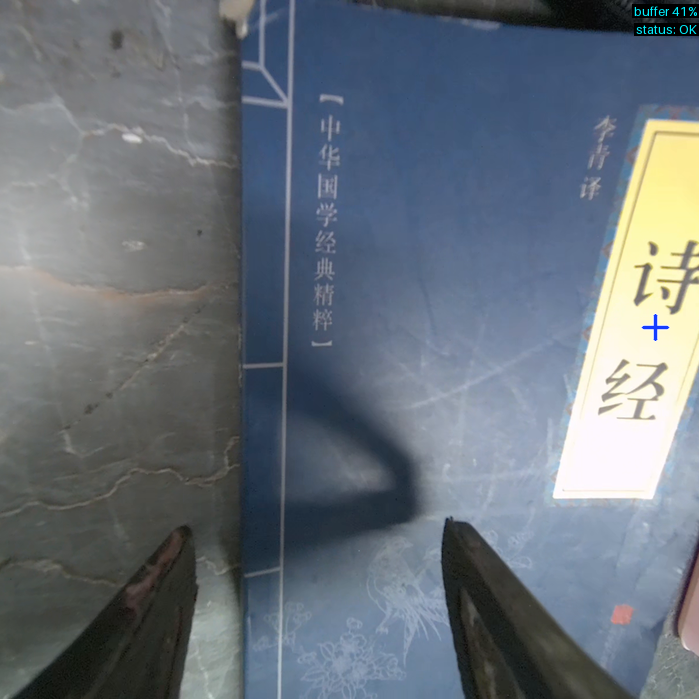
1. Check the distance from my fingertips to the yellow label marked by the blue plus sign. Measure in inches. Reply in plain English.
I'd put it at 3.8 in.
